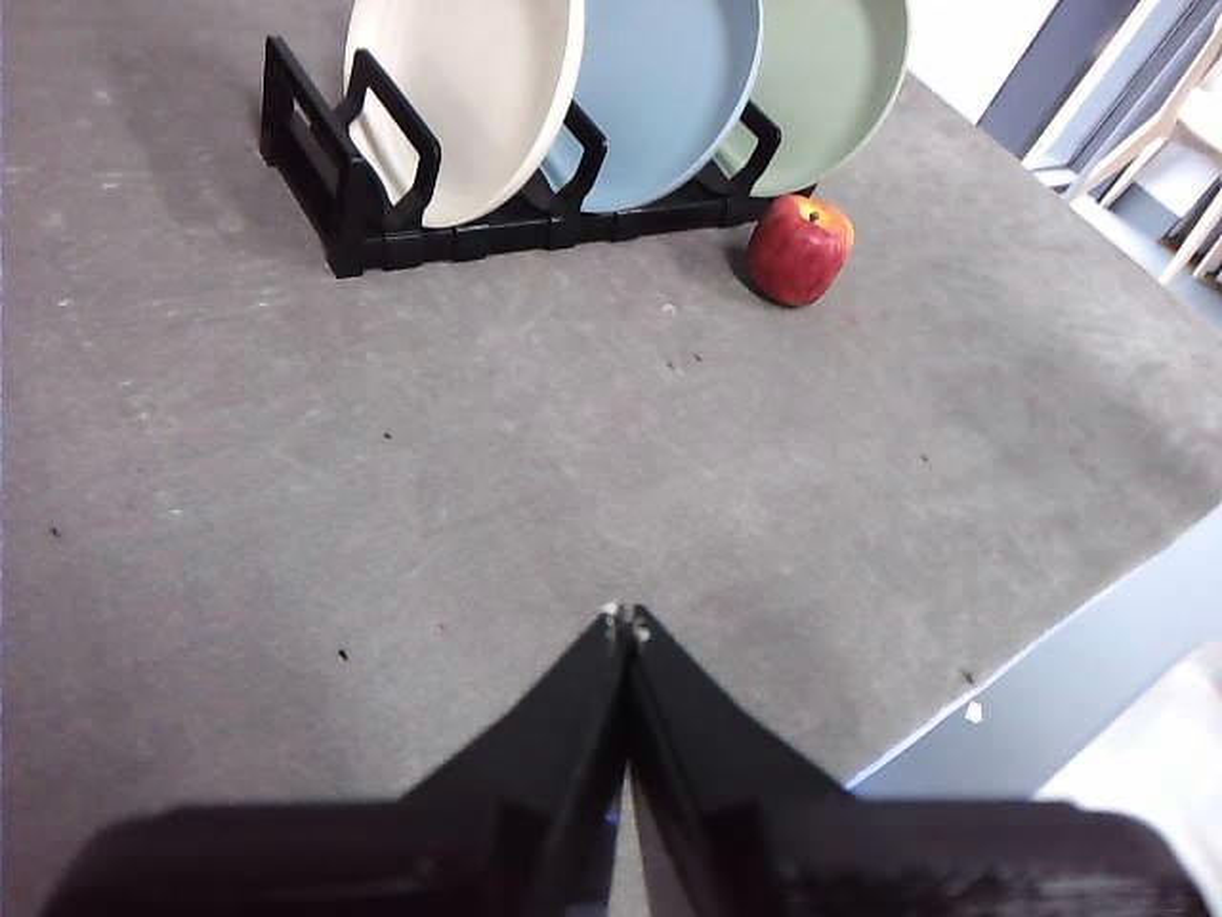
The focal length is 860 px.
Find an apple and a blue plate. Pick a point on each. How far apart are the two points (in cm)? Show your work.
Apple: at (799, 247), depth ≈ 59.6 cm
Blue plate: at (669, 65), depth ≈ 57.7 cm
Difference across the image ≈ 14.6 cm
Depth difference = 59.6 - 57.7 = 1.9 cm
Straight-line distance = √(difference across the image² + depth difference²) = √(14.6² + 1.9²) = 14.7 cm
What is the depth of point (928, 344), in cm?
67.1
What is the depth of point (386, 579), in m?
0.388
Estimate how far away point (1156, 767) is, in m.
0.456
